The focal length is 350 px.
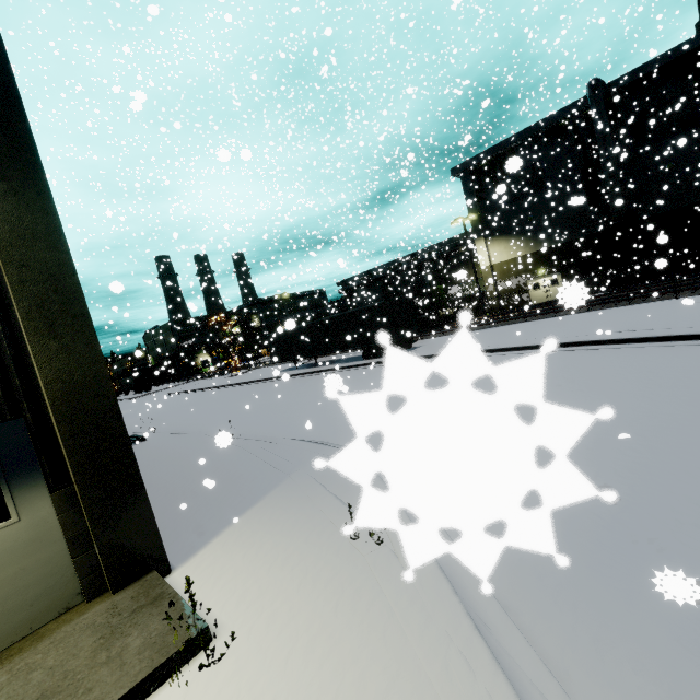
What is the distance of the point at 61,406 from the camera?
14.4 feet

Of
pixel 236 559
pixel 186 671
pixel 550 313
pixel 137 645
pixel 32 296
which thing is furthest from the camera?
pixel 550 313

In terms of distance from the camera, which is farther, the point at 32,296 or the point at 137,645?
the point at 32,296

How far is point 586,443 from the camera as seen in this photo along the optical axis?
6.07 metres

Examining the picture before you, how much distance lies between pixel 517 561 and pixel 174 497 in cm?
717

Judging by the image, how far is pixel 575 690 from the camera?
8.52 ft

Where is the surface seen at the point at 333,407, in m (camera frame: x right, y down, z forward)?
(-0.67, 2.28, 13.92)

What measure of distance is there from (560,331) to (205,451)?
15.4 metres

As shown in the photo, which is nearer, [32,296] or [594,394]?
[32,296]

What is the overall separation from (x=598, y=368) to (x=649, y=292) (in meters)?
15.4

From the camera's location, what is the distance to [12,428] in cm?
429

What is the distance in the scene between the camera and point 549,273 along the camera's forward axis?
110ft

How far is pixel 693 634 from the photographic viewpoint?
276 cm

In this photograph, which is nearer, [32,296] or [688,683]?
[688,683]

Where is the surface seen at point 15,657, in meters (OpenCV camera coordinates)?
(-3.65, 3.36, 3.82)

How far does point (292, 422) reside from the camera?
13.2m

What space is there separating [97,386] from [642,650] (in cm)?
626

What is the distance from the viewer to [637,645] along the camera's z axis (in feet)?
9.14

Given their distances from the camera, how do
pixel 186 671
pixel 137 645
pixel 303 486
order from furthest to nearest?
pixel 303 486 > pixel 137 645 > pixel 186 671

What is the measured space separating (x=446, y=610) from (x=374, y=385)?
42.5 feet

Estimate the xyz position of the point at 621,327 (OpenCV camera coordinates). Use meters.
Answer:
(10.35, -0.85, 13.33)

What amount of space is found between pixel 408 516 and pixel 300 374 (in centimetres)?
2306

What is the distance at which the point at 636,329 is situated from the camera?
1226 centimetres
